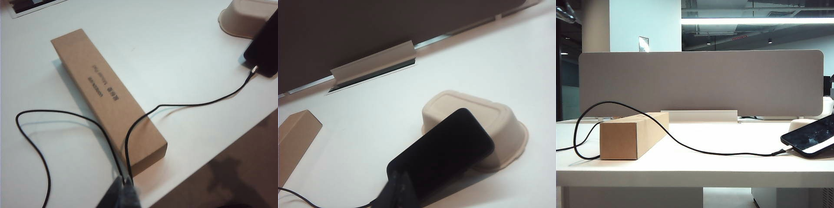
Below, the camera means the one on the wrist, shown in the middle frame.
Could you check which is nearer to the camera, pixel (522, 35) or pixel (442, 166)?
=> pixel (442, 166)
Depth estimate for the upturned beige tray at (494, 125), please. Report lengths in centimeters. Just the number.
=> 28.0
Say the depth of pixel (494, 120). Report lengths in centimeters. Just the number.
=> 28.7
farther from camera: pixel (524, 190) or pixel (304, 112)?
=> pixel (304, 112)
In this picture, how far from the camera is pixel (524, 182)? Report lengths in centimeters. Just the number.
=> 25.3
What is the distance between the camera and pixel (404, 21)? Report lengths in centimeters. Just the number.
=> 72.7
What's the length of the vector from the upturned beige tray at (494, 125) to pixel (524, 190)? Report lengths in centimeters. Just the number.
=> 8.6
